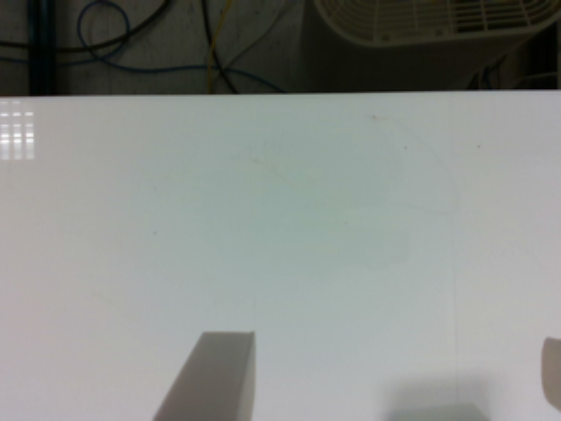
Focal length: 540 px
**Next: the point at 395,44 or the point at 88,235, which is closer to the camera?**
The point at 88,235

**what is distance of the point at 170,71 to the camera
[centimeters]**
About 125.1 cm

**How much larger is the depth of the point at 60,44 than that of the point at 97,344 in centimeters?**
About 95.6 cm

**what is distance between the point at 170,71 and the point at 88,235
[centimeters]**
About 102.7 cm

**What's the depth of the point at 130,114 in this frame in centimeters?**
About 29.1 cm

**From the viewpoint of this shot, is the point at 332,379 under 20 cm away? (yes/no)**
No

**What's the length of the vector from the point at 130,114 to the point at 395,44 in centimeters?**
About 57.3 cm

**distance from the point at 60,44 to the point at 332,379 in centimeters?**
About 119.3 cm

